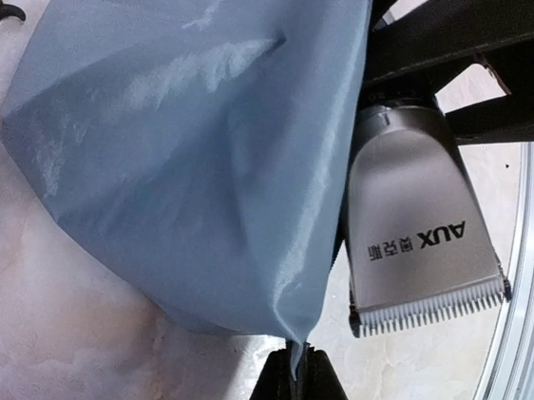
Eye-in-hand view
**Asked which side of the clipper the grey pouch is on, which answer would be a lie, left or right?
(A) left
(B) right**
B

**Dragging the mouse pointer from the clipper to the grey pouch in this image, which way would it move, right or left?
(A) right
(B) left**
B

